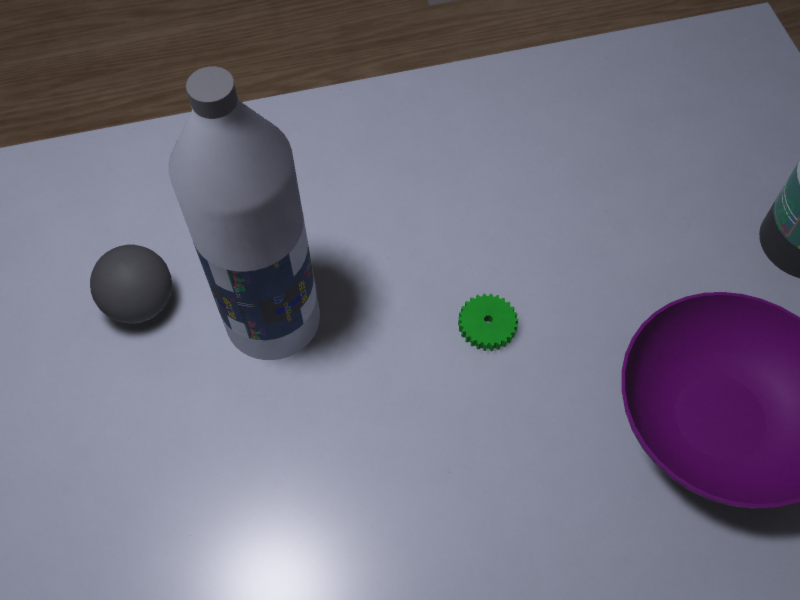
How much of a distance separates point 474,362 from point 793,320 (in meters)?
0.277

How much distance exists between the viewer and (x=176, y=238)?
89.1cm

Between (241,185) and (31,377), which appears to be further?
(31,377)

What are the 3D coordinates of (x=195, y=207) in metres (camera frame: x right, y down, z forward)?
(-0.141, -0.064, 0.627)

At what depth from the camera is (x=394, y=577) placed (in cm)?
73.0

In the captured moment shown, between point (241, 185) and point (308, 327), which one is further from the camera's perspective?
point (308, 327)

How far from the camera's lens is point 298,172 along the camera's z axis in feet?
3.050

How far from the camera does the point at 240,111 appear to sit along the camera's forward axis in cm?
59.6

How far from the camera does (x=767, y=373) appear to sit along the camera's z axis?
2.639 feet

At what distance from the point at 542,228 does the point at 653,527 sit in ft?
0.996

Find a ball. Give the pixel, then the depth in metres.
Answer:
(130, 284), 0.790 metres

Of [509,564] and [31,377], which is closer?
[509,564]

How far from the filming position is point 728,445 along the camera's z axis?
77.8cm

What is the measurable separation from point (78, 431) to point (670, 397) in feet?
1.701

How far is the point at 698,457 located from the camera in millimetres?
772

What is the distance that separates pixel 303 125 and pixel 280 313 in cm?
28.1

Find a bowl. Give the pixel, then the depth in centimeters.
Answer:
[719, 397], 80.0 centimeters

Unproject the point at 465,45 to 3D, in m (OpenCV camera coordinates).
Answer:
(0.138, -0.536, 1.916)

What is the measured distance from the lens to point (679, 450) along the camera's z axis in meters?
0.775
